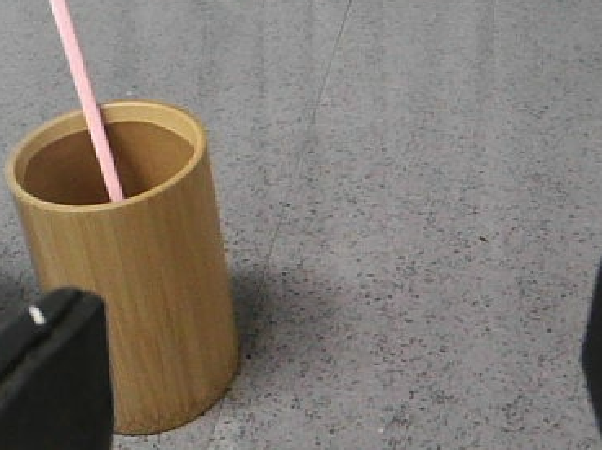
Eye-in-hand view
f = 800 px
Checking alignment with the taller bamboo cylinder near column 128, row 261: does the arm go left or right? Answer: left
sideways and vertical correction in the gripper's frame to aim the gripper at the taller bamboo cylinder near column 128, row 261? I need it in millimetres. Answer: 82 millimetres to the left, then 92 millimetres down
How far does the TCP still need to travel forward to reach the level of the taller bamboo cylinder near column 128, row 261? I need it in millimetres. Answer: 178 millimetres
